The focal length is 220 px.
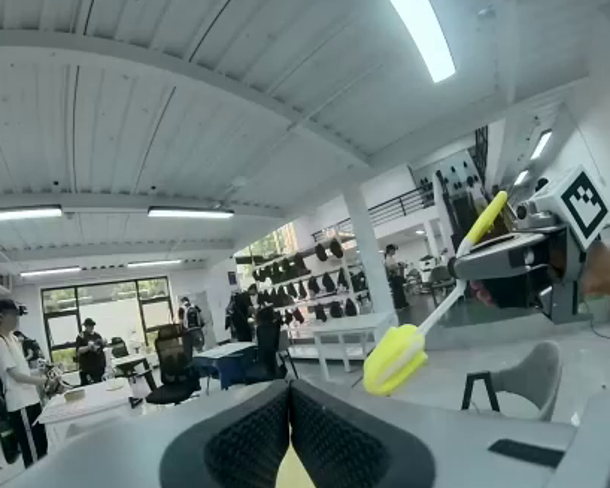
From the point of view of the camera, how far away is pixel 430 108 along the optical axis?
7.989 ft

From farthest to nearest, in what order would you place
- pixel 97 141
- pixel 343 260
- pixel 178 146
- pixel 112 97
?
pixel 343 260, pixel 178 146, pixel 97 141, pixel 112 97

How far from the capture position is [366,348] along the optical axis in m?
2.92

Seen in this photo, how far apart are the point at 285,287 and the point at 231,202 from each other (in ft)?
5.40

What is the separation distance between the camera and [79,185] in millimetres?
1771

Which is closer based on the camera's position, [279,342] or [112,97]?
[112,97]

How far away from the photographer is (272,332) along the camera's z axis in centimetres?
213.3

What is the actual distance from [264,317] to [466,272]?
2159mm

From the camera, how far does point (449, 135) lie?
8.577ft

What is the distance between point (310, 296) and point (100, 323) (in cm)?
453.1

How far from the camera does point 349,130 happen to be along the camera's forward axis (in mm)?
2590

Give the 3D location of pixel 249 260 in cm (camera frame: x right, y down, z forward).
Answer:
(-116.4, 33.6, 465.0)

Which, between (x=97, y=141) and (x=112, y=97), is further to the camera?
(x=97, y=141)

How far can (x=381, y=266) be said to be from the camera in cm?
317.5

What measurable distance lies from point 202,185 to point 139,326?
365.1 cm

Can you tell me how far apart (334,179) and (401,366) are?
3625 millimetres

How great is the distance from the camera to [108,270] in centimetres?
380.0

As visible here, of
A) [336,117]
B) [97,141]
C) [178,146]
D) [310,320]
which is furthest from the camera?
[310,320]

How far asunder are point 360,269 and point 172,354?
2.78 metres

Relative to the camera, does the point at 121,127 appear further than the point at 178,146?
No

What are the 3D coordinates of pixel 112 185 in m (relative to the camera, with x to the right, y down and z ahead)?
(-2.168, -0.739, 2.049)

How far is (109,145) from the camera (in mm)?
1570

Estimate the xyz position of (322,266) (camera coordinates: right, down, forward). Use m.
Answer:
(0.270, 0.330, 3.349)
